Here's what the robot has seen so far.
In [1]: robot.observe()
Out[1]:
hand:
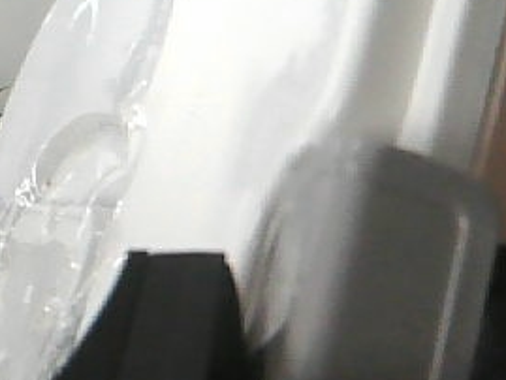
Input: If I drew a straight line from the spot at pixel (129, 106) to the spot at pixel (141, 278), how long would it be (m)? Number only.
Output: 0.093
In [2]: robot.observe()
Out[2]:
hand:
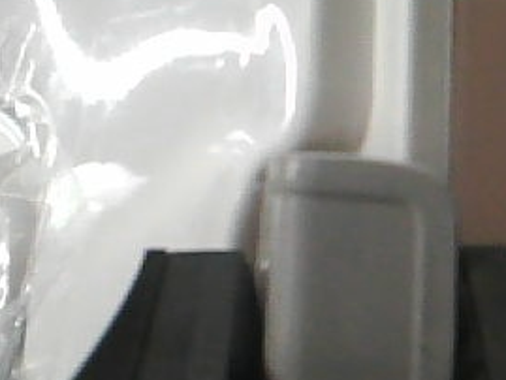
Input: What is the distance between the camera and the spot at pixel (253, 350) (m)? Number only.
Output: 0.102
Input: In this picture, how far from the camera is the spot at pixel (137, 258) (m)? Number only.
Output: 0.156
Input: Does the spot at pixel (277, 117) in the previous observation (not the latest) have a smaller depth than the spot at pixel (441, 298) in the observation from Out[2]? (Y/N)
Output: N
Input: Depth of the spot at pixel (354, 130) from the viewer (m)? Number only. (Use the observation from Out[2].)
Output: 0.128
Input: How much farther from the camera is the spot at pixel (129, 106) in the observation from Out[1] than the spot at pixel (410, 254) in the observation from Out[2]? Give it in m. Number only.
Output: 0.085
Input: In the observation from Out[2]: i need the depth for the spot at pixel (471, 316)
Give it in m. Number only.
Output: 0.097
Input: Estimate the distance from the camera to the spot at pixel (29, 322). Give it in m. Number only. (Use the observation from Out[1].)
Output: 0.199
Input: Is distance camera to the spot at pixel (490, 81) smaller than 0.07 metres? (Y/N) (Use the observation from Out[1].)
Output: N
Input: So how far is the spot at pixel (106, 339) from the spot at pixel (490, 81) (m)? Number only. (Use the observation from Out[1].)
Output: 0.052
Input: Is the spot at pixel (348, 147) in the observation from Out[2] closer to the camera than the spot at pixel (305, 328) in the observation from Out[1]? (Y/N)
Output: N
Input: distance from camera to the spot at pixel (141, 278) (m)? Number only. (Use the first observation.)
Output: 0.102
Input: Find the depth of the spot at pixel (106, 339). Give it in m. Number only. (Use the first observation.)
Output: 0.095
